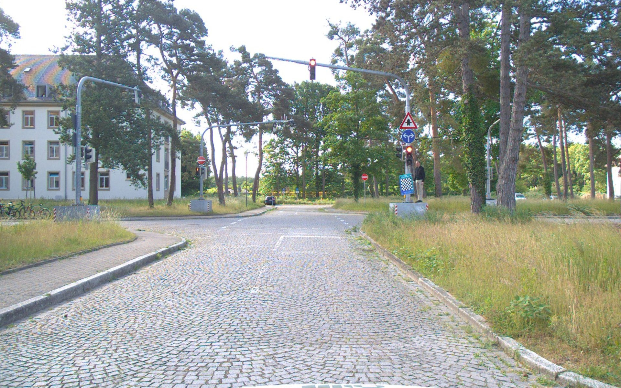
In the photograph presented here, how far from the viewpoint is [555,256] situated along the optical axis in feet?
24.9

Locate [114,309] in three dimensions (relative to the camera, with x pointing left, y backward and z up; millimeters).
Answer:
(2839, -7368, -1600)

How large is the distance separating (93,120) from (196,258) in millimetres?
25114

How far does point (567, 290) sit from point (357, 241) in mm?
11785

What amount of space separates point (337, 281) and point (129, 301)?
3.60m

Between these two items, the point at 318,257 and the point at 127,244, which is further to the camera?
the point at 127,244

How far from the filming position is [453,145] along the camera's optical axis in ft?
149

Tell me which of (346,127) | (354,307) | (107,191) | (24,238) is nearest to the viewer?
(354,307)

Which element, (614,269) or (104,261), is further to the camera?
(104,261)

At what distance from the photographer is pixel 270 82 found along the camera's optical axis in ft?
209

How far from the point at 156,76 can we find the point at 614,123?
1207 inches

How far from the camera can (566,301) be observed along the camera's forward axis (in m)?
6.23

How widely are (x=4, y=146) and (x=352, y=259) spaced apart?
216ft

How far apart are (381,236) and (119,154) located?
75.5 feet

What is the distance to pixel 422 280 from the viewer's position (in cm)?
986

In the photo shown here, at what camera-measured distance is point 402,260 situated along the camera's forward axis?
1247 cm

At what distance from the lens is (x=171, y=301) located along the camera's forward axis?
304 inches

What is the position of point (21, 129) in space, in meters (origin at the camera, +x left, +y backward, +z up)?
(35.18, -62.42, 6.96)

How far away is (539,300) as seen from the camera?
19.8 ft

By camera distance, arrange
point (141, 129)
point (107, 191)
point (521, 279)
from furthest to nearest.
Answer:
point (107, 191)
point (141, 129)
point (521, 279)

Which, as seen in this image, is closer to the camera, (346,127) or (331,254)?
(331,254)

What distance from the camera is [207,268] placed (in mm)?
11103

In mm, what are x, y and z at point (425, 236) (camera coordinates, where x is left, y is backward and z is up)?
(-2560, -12117, -1020)
